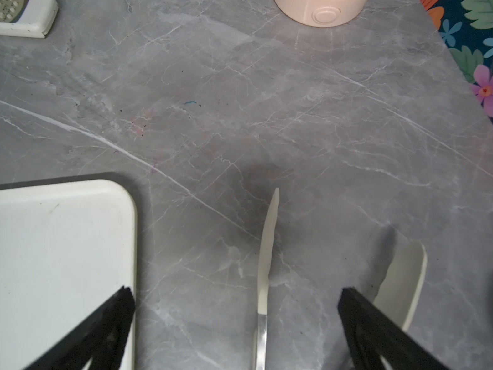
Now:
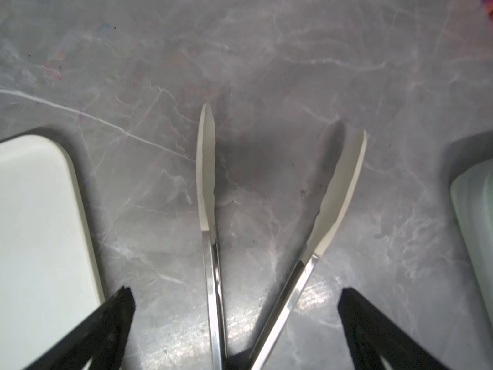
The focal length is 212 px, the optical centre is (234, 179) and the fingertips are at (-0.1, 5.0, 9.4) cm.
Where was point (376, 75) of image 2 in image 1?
[423, 191]
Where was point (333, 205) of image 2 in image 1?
[388, 311]
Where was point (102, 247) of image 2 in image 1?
[142, 306]
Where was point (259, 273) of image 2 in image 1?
out of view
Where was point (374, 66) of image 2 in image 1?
[420, 183]
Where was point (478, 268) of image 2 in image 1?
out of view
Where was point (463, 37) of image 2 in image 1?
out of view
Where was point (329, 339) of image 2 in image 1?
out of view
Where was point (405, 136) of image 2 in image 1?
[451, 253]
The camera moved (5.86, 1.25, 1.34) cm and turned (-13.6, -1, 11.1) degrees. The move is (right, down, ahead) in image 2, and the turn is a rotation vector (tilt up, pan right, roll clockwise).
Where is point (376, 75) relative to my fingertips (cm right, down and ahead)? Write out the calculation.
In image 1: (423, 191)
Lens distortion: small
Without the rotation = (423, 191) rotated by (13.6, 1, -11.1) degrees = (431, 101)
Disparity in x = 431 - 376 = 55 px
Pixels from centre = 431 - 234 = 197 px
Depth = (focal length * move right - pixels from centre * move ahead) / disparity = (212 * 5.86 - 197 * 1.34) / 55 = (1242.32 - 263.98) / 55 = 978.34 / 55 = 17.8 cm
Right of the camera ≈ 12.0 cm
Down from the camera ≈ -8.2 cm
Offset = (right, down, depth) - fingertips = (12.0, -8.2, 17.8) - (-0.1, 5.0, 9.4) = (12.1, -13.2, 8.4) cm
Between the fingers? no
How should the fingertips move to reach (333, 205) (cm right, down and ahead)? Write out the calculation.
In image 1: (388, 311)
Lens distortion: small
Without the rotation = (388, 311) rotated by (13.6, 1, -11.1) degrees = (395, 222)
Disparity in x = 395 - 333 = 62 px
Pixels from centre = 395 - 234 = 161 px
Depth = (focal length * move right - pixels from centre * move ahead) / disparity = (212 * 5.86 - 161 * 1.34) / 62 = (1242.32 - 215.74) / 62 = 1026.58 / 62 = 16.6 cm
Right of the camera = (x - centre x) * depth / focal length = (333 - 234) * 16.6 / 212 = 7.8 cm
Down from the camera = (y - centre y) * depth / focal length = (205 - 179) * 16.6 / 212 = 2.0 cm
Offset = (right, down, depth) - fingertips = (7.8, 2.0, 16.6) - (-0.1, 5.0, 9.4) = (7.9, -3.0, 7.2) cm
Between the fingers? no
